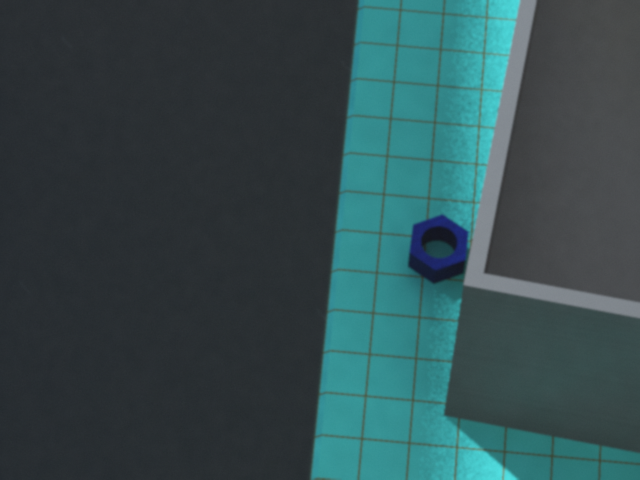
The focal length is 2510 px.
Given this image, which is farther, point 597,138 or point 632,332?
point 597,138

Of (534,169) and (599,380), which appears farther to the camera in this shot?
(534,169)

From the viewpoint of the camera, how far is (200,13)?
175.2 centimetres

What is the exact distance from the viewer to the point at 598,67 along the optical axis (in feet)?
2.459

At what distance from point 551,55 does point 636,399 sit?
0.132 meters

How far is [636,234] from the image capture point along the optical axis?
2.366 feet

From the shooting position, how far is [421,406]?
2.282 feet

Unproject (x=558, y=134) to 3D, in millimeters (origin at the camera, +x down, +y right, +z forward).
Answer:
(-31, 70, 737)

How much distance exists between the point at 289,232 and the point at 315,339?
0.082 m

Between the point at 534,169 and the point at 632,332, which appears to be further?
the point at 534,169

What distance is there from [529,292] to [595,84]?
0.135 metres

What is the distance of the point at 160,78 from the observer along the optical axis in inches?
67.90

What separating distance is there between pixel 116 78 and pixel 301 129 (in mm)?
133

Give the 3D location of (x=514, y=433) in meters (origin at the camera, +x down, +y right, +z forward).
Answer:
(0.053, 0.054, 0.692)

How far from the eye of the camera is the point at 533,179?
729 millimetres

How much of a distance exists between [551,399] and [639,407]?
0.024 meters

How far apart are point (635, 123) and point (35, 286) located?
0.946 m

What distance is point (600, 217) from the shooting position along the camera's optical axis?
72.4cm

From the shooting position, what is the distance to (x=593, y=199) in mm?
727

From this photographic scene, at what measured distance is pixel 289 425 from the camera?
1.596 m

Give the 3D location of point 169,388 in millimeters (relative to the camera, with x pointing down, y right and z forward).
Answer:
(95, -96, 1607)
